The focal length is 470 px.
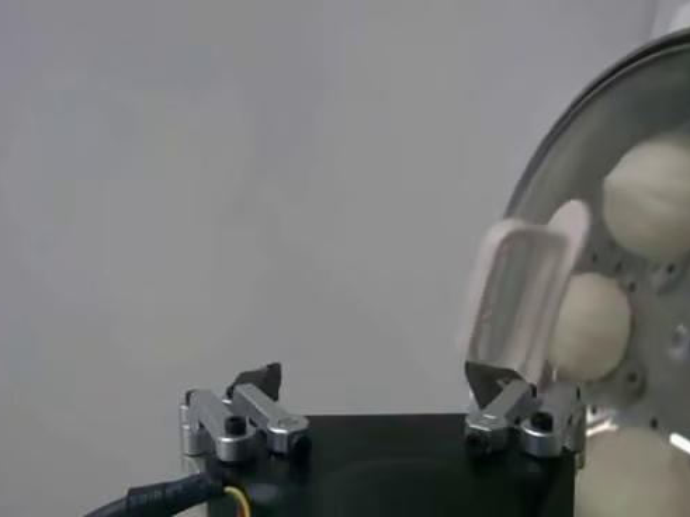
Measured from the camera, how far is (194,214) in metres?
0.594

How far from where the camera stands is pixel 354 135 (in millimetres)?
595

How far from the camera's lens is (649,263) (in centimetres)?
31.1

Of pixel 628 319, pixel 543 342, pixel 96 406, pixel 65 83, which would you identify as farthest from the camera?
pixel 96 406

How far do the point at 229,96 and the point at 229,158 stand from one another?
7.6 cm

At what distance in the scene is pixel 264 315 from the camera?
615 mm

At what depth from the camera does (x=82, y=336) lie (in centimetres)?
60.7

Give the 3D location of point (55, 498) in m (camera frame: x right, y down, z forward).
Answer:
(-0.401, 0.331, 0.631)

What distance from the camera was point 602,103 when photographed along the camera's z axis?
0.302 meters

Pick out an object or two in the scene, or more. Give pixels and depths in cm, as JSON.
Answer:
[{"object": "cream handle", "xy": [524, 290], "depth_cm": 25.6}]

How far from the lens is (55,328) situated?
23.82 inches

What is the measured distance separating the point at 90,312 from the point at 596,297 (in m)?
0.585

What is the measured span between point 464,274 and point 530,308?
36.7 cm

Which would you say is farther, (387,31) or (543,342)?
(387,31)

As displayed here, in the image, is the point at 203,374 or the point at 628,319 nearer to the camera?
the point at 628,319

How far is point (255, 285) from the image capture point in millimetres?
610

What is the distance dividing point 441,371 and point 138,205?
456 mm

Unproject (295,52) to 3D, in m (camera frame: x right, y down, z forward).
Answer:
(-0.062, -0.257, 0.582)
